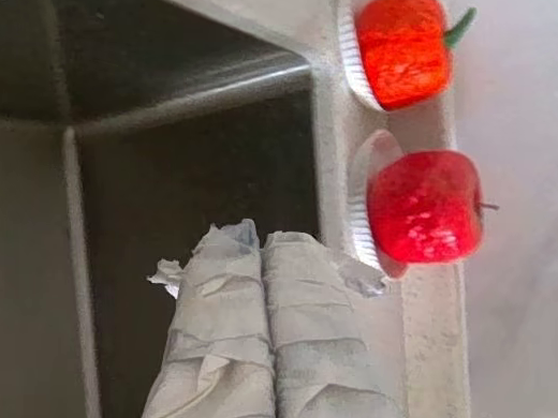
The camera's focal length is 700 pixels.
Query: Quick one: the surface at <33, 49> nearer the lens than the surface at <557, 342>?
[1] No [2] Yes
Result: 2
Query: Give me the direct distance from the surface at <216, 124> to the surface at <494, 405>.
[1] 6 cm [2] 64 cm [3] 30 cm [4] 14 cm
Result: 3
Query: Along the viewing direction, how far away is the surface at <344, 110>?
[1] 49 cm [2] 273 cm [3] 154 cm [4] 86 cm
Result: 1
